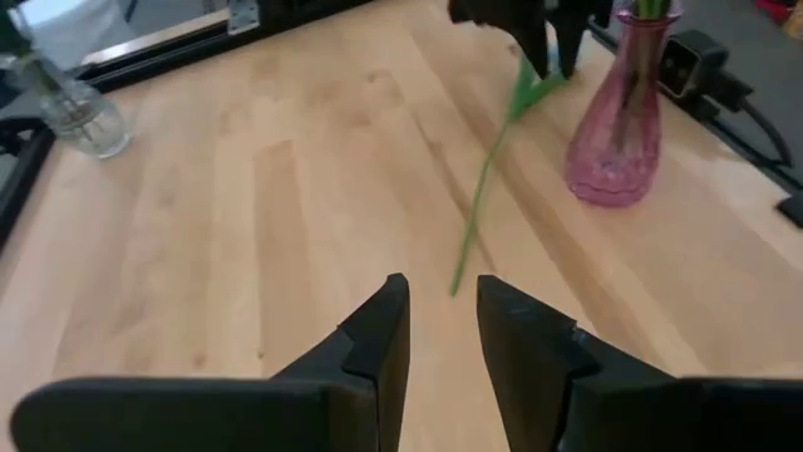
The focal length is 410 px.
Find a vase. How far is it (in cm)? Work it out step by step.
Position in the image: (82, 117)
Edges: (52, 129), (83, 83)
Span in pixels = sqrt((83 - 52)^2 + (129 - 83)^2) = 55 px
Physical span: about 6.6 cm
Depth = focal length * physical span / span in pixels = 410 * 6.6 / 55 = 49.2 cm
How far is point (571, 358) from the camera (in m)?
0.063
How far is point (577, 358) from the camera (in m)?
0.063
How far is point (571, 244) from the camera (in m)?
0.317
